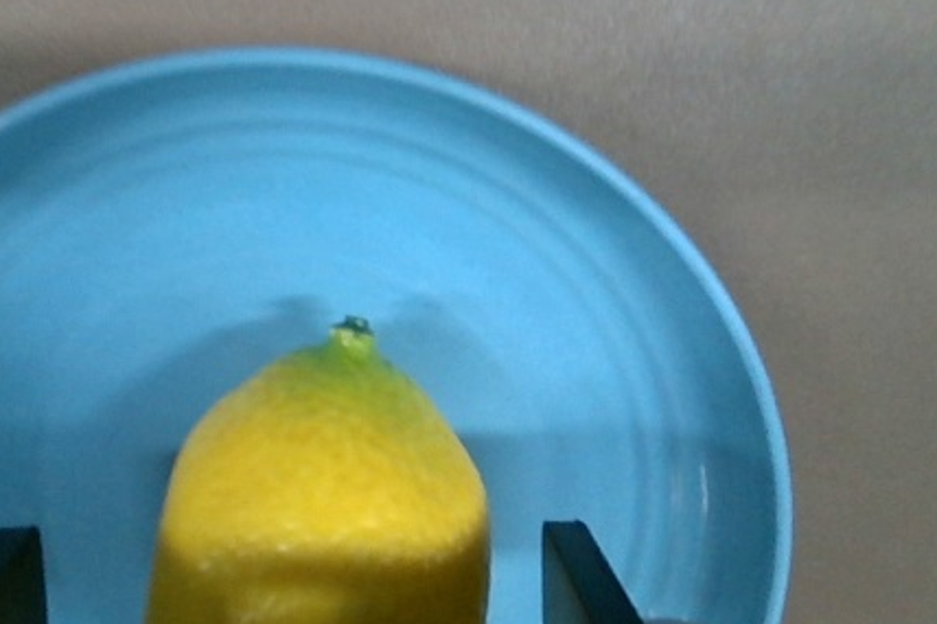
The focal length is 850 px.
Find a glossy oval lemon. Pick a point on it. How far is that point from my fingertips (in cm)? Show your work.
Where the fingertips would meet: at (295, 535), depth ≈ 16.4 cm
Glossy oval lemon: at (320, 552), depth ≈ 13.3 cm
Forward = object depth - fingertip depth = 13.3 - 16.4 = -3.1 cm
Right of the fingertips ≈ 0.6 cm
Down from the fingertips ≈ -0.8 cm
Distance = √(forward² + right² + down²) = √((-3.1)² + 0.6² + (-0.8)²) = 3.3 cm
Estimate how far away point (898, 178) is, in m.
0.178
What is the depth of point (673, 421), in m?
0.171
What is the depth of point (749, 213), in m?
0.180
